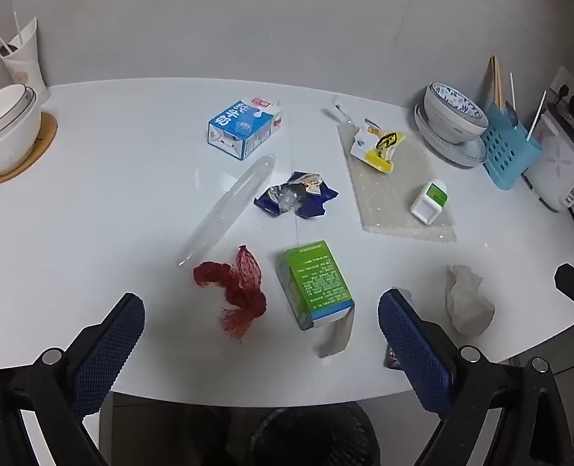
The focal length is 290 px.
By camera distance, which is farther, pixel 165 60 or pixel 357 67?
pixel 357 67

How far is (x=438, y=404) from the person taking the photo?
0.207 feet

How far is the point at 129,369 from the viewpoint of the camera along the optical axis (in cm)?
23.2

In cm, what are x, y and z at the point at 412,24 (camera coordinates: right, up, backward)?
(25.2, 39.0, -41.3)

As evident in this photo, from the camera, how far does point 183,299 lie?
0.928 ft

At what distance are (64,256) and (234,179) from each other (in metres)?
0.244

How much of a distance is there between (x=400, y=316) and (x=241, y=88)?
0.529 metres

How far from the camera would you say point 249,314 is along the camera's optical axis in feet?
0.932

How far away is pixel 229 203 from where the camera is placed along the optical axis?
359 millimetres

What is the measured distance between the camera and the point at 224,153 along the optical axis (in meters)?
0.403

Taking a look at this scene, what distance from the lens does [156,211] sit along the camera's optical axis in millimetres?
331

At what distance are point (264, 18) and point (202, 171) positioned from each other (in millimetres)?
306

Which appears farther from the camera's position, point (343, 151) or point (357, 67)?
point (357, 67)

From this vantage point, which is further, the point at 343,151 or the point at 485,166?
the point at 485,166

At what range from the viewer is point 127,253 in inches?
11.60

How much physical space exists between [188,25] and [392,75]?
418mm

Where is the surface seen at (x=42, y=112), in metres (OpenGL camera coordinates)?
(-0.478, 0.236, -0.383)

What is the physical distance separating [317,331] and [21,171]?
0.494m

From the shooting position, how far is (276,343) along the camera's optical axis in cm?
27.9

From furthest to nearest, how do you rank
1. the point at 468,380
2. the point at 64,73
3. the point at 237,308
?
1. the point at 64,73
2. the point at 237,308
3. the point at 468,380

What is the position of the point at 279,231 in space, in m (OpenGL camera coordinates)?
(-0.009, 0.001, -0.351)

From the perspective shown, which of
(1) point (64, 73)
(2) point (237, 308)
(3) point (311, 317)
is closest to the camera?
(3) point (311, 317)

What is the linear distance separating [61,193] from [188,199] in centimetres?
19.1
